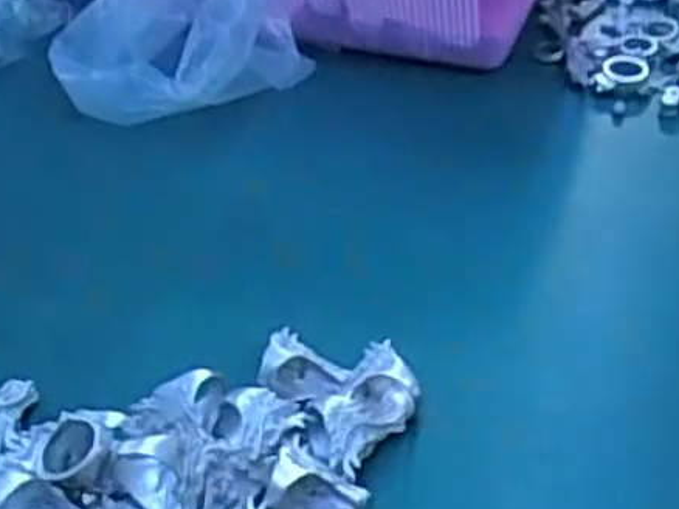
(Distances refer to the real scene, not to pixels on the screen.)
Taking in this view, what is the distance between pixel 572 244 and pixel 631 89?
91 mm

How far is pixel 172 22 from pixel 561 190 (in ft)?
0.79

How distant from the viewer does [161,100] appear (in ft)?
1.83

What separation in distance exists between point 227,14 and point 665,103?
9.27 inches

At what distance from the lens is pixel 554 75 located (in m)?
0.57

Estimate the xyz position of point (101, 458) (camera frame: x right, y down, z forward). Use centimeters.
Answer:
(-8.0, 6.9, 35.9)

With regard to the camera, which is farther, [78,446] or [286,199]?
[286,199]

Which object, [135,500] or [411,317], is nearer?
[135,500]

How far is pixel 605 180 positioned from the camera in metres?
0.56

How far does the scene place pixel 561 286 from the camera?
58.9 cm

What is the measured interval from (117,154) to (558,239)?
0.826 ft

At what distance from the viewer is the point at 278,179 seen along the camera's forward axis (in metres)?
0.59

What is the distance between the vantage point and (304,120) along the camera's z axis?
58.7 cm

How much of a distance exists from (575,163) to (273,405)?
0.24 m

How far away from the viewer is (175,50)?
594 millimetres

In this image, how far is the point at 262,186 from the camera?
1.946ft

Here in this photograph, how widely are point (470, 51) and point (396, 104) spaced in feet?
0.17

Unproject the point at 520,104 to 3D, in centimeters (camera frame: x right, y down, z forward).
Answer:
(9.8, -8.2, 56.1)

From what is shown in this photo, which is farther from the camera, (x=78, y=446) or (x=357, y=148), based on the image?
(x=357, y=148)

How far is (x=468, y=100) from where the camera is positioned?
1.915ft

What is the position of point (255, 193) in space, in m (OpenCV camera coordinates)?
(-0.047, -0.035, 0.595)
